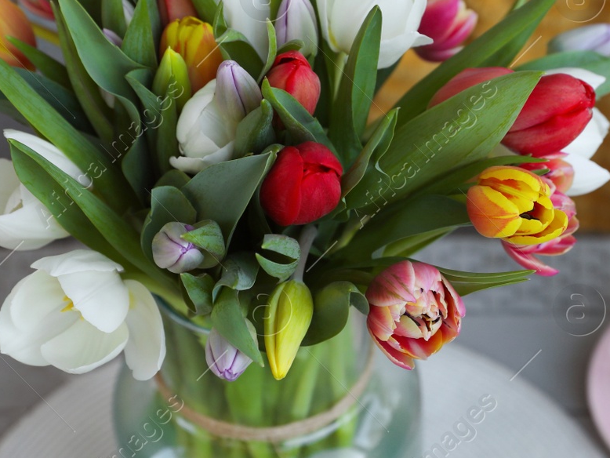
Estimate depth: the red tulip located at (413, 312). 28.2 inches
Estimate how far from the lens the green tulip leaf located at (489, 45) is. 31.2 inches
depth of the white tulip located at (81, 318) 29.5 inches
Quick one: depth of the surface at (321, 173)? 27.9 inches
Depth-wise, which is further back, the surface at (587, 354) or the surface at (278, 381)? the surface at (587, 354)
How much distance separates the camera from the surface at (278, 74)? 28.3 inches
